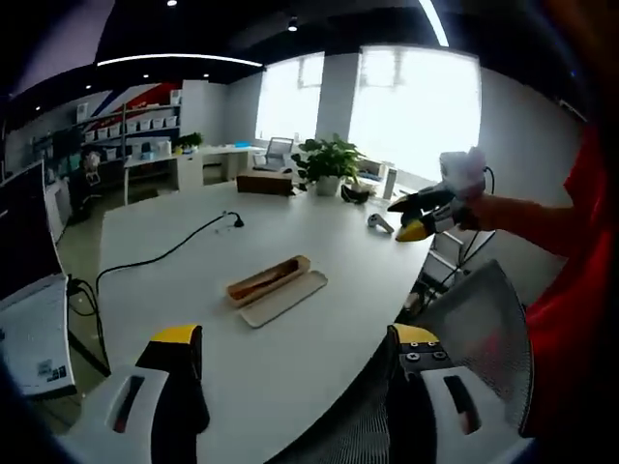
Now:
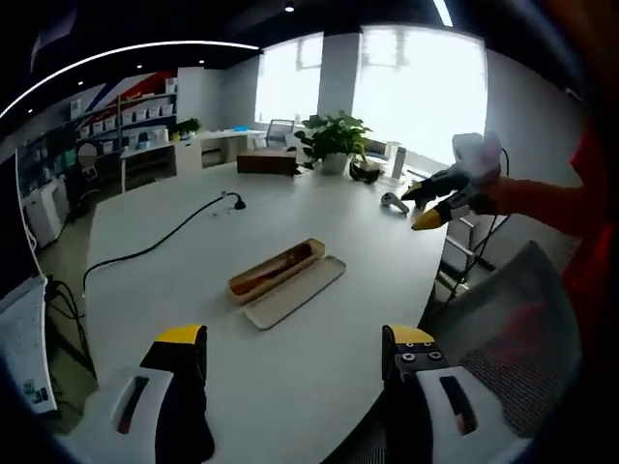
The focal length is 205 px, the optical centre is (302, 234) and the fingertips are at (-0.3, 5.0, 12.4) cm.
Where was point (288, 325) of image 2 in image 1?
[276, 325]
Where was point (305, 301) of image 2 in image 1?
[290, 306]
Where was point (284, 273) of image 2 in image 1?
[274, 283]
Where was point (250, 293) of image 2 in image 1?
[246, 298]
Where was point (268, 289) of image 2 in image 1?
[260, 296]
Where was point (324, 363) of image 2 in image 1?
[304, 357]
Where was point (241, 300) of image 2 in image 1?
[238, 303]
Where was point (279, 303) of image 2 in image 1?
[268, 307]
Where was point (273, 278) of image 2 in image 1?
[264, 287]
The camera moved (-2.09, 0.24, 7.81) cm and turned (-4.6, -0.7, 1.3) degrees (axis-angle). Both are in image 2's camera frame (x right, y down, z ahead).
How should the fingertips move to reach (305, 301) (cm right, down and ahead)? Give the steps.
In image 1: (290, 306)
Lens distortion: too large to triangulate
Depth by eye ≈ 36.1 cm
Right of the camera ≈ 0.5 cm
Down from the camera ≈ 12.3 cm
From the fingertips = (right, down, depth) - fingertips = (0.5, 12.3, 36.1) - (-0.3, 5.0, 12.4) = (0.8, 7.3, 23.7) cm
Is that point where the fingertips would close? no
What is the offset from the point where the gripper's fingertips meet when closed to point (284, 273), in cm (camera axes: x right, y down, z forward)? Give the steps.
In image 1: (274, 283)
Lens distortion: small
Corrected for the turn = (274, 283) rotated by (4.6, 0.7, -1.3) degrees = (278, 266)
Disparity in y = 266 - 273 = -7 px, too small to triangulate
Depth by eye ≈ 38.8 cm
Right of the camera = (x - centre x) × depth / focal length = (284 - 302) × 38.8 / 205 = -3.4 cm
Down from the camera = (y - centre y) × depth / focal length = (273 - 234) × 38.8 / 205 = 7.4 cm
From the fingertips = (right, down, depth) - fingertips = (-3.4, 7.4, 38.8) - (-0.3, 5.0, 12.4) = (-3.1, 2.4, 26.4) cm
Is that point where the fingertips would close? no
